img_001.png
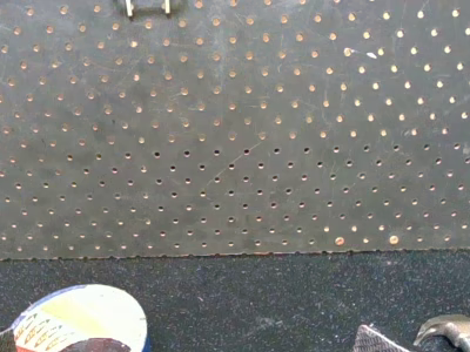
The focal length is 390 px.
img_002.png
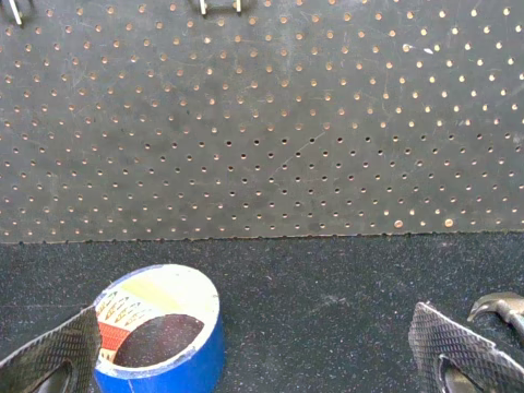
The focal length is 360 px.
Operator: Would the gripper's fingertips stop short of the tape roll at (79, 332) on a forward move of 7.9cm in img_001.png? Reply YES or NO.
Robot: YES
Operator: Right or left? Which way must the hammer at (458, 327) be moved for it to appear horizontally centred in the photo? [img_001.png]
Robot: left
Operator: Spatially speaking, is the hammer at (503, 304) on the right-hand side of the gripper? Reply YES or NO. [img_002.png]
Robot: YES
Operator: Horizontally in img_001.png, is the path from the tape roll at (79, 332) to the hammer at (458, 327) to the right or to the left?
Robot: right
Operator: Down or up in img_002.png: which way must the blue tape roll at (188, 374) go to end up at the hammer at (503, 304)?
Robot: up
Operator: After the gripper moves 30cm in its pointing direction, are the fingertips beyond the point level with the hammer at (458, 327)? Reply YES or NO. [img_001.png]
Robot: YES
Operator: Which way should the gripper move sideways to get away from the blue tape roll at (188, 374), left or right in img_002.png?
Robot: right
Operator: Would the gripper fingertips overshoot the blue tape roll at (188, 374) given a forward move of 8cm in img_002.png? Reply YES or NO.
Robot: YES
